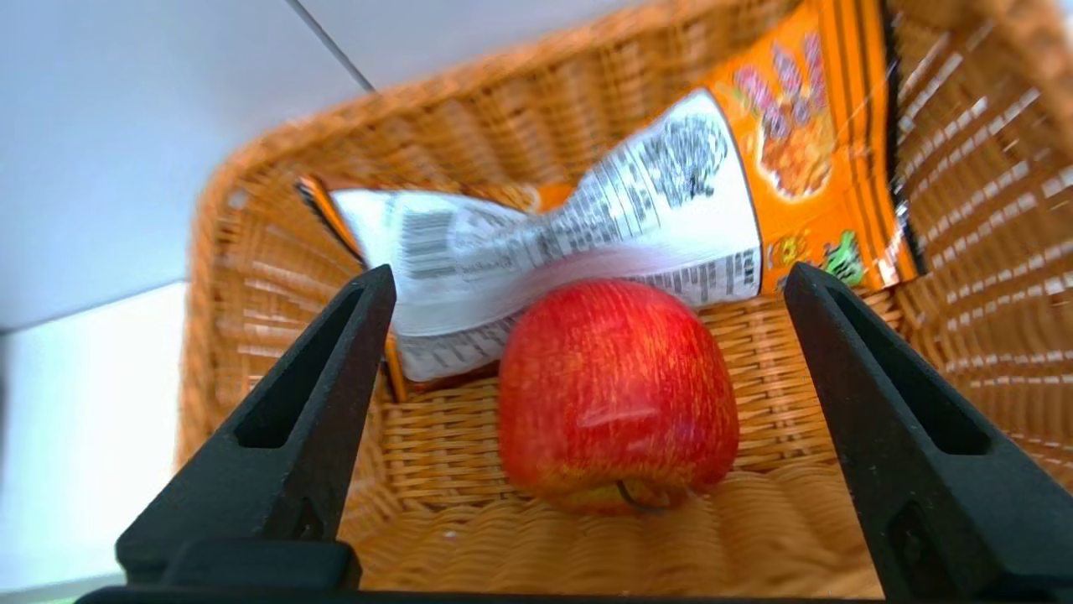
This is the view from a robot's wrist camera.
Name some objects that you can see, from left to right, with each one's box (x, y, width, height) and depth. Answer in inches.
- brown wicker basket: [179, 0, 894, 596], 6.2 in
- orange snack bag: [301, 0, 621, 396], 7.1 in
- red apple: [499, 280, 240, 233], 6.2 in

